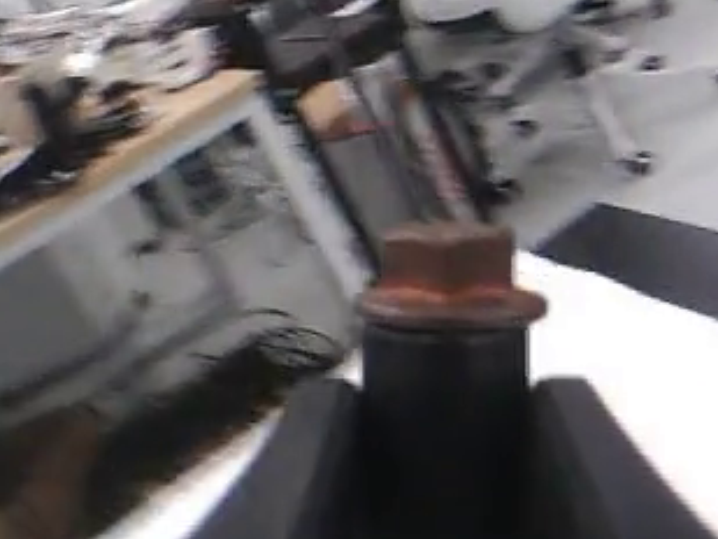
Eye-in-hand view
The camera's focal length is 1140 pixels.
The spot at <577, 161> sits 2631 millimeters from the camera.
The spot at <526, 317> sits 112 millimeters from the camera.
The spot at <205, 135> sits 1762 millimeters from the camera.
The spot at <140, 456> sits 2061 millimeters from the camera.
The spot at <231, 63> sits 1948 millimeters from the camera.
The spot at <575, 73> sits 2688 millimeters from the camera.
